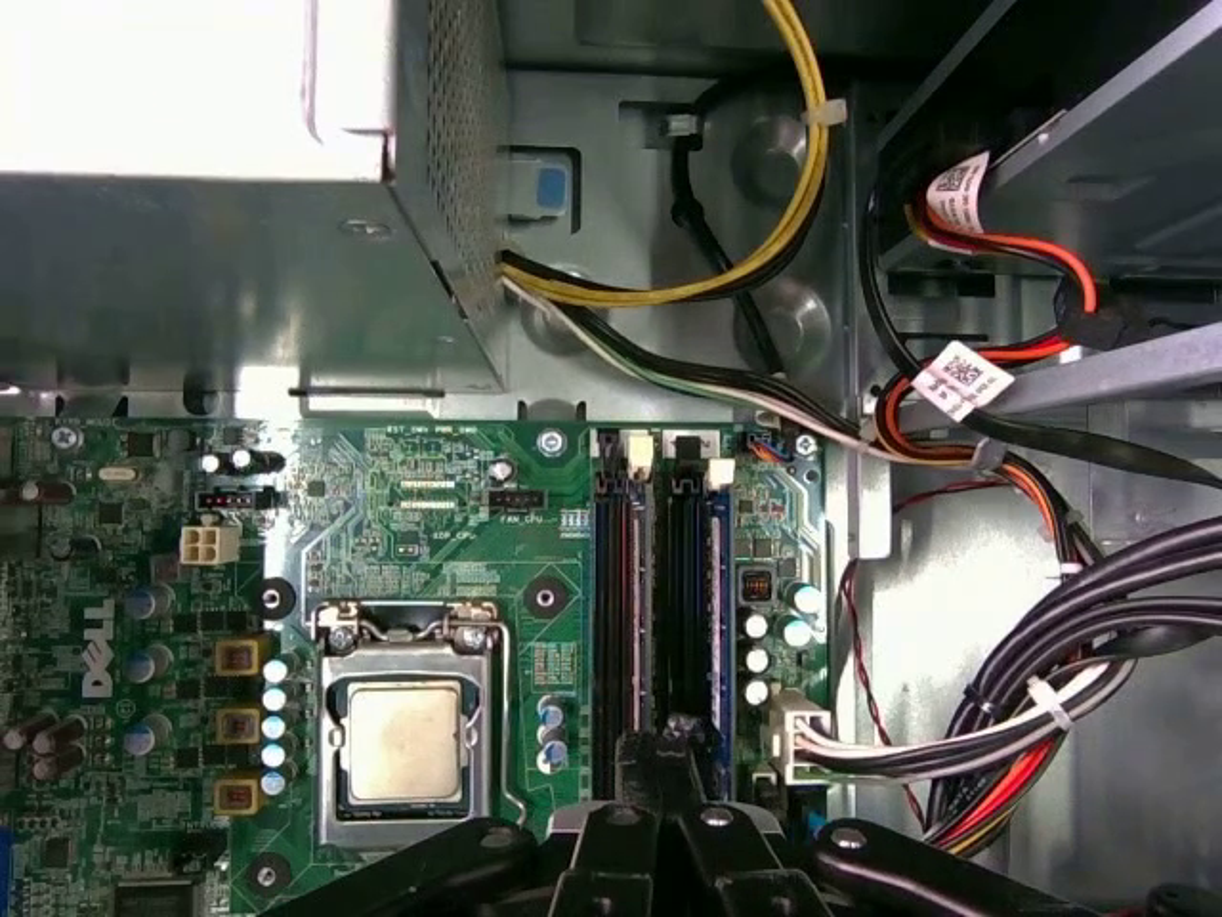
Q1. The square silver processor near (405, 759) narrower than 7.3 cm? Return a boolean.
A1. True

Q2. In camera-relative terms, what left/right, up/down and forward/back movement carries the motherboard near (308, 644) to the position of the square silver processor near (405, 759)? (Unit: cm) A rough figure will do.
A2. 3 cm to the right, 3 cm down and 0 cm back.

